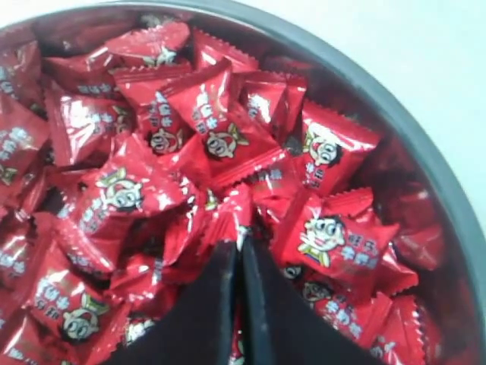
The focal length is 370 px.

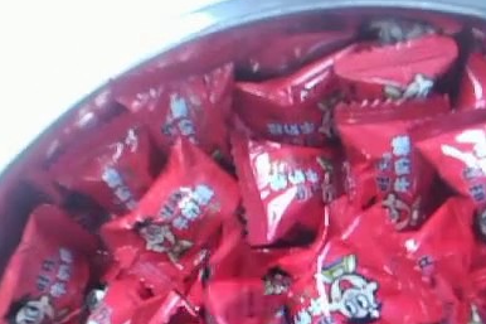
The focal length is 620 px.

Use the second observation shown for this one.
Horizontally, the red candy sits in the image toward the right.
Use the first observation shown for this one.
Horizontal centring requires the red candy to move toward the right.
